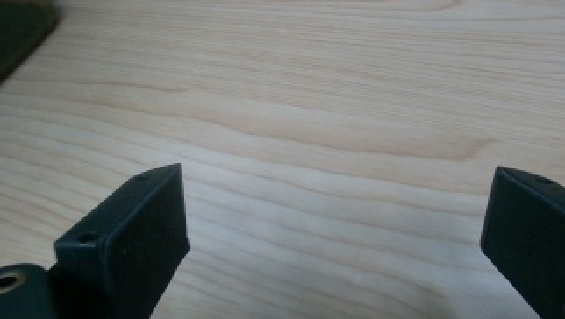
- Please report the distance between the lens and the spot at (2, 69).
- 20 cm
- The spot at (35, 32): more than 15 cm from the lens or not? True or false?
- true
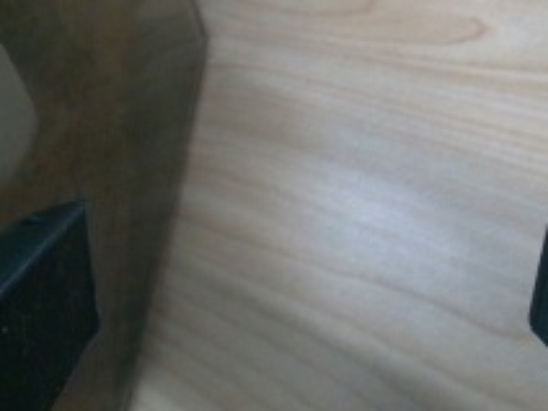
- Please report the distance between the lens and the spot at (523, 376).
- 14 cm
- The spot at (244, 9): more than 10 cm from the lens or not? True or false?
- true
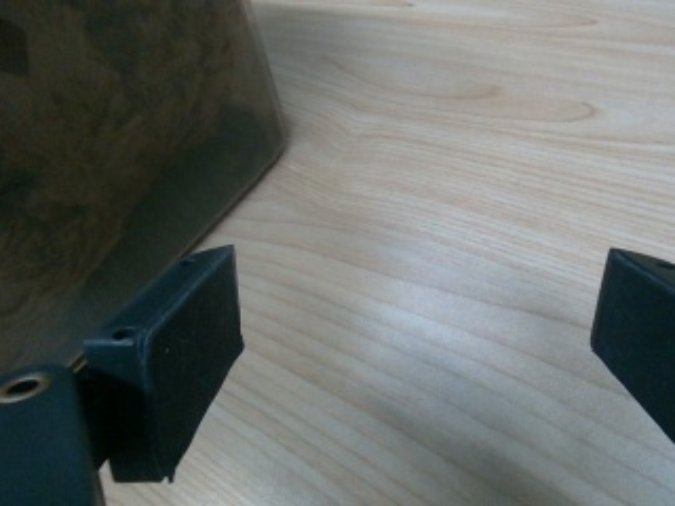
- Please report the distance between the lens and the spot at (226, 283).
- 9 cm
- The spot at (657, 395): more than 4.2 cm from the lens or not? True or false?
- true
